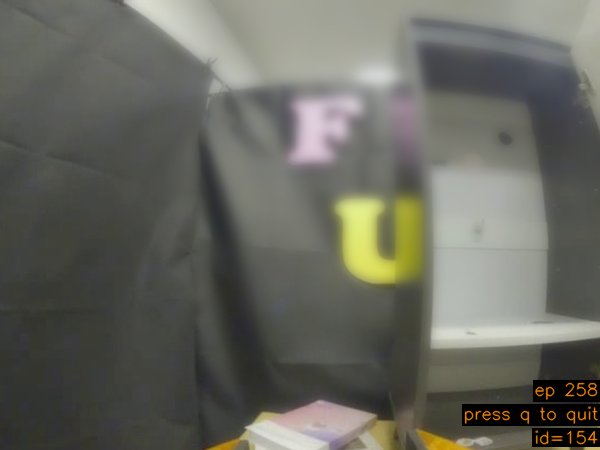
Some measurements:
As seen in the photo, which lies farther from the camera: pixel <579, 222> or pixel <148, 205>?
pixel <148, 205>
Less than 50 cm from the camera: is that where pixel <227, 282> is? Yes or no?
No.
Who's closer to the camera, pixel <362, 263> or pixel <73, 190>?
pixel <73, 190>
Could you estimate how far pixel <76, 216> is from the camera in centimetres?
72.5
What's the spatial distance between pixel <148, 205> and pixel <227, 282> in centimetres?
39.8
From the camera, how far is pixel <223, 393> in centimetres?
104.8
